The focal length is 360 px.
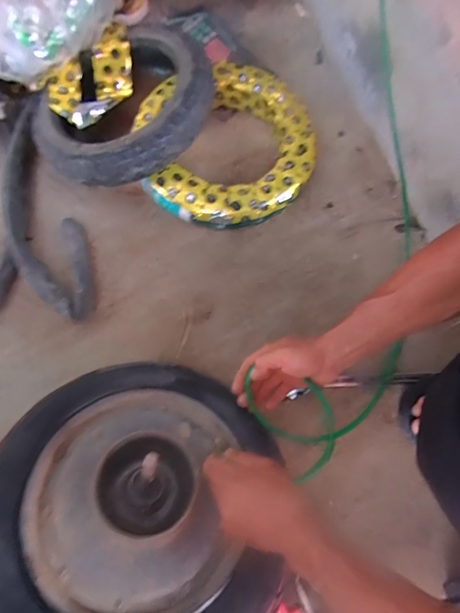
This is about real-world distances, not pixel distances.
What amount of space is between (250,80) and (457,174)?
464 millimetres

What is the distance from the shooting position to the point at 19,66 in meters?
0.70

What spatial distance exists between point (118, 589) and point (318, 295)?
527 millimetres

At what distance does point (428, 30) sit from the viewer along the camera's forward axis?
0.60 metres

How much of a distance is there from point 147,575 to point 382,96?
3.054 feet

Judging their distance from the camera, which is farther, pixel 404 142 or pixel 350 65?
pixel 350 65

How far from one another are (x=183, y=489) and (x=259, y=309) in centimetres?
33.4

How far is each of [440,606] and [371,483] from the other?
0.909ft

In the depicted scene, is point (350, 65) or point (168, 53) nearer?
point (168, 53)

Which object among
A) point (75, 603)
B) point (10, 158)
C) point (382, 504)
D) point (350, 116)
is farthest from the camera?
point (350, 116)

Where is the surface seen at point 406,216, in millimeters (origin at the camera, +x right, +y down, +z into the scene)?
(361, -185, 743)

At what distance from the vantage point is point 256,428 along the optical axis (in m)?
0.54

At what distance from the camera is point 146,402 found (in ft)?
1.74

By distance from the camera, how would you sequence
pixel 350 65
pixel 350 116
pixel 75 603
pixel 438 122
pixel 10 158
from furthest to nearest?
pixel 350 116 → pixel 350 65 → pixel 10 158 → pixel 438 122 → pixel 75 603

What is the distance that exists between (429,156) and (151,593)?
83.0cm

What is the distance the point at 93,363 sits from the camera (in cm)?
62.3

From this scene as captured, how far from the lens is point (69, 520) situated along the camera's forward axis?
0.42 meters

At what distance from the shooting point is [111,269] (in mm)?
697

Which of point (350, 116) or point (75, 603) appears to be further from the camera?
point (350, 116)

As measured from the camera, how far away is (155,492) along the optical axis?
0.45 meters

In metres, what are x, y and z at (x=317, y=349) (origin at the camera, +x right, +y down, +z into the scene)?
(0.113, 0.056, 0.476)

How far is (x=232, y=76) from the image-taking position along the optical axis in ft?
2.54

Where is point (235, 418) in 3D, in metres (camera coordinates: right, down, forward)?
(0.008, 0.165, 0.540)
